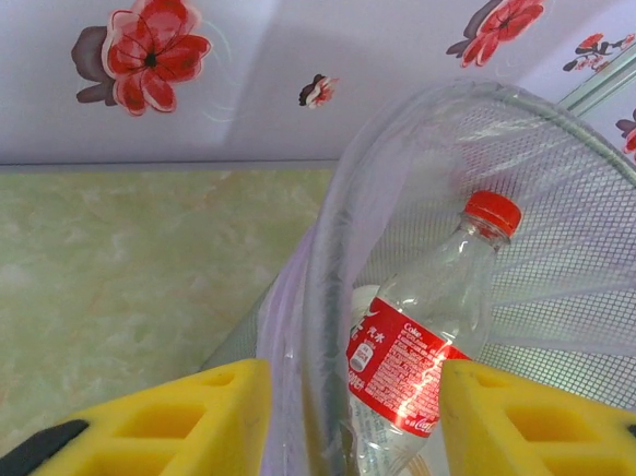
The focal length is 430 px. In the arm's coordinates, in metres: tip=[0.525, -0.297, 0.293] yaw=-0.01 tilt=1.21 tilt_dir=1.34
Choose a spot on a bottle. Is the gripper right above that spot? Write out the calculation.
Bottle: at (426, 318)
Where the gripper would land: (146, 469)
Error right in the picture ≈ 0.089 m
Error up in the picture ≈ 0.059 m
Picture right, in the arm's axes = (cos(yaw), sin(yaw)) = (cos(-0.01), sin(-0.01)) = (1.000, -0.010)
Picture up, in the arm's axes = (-sin(yaw), cos(yaw)) = (0.010, 1.000)
Move = error right × picture right + error up × picture up = 0.089 × (1.000, -0.010) + 0.059 × (0.010, 1.000) = (0.090, 0.058) m
New position = tip + move = (0.525, -0.297) + (0.090, 0.058) = (0.615, -0.239) m
Distance to move = √(0.090² + 0.058²) = 0.107 m
Lined up (within 0.02 m)? 0.107 ≥ 0.02, so no
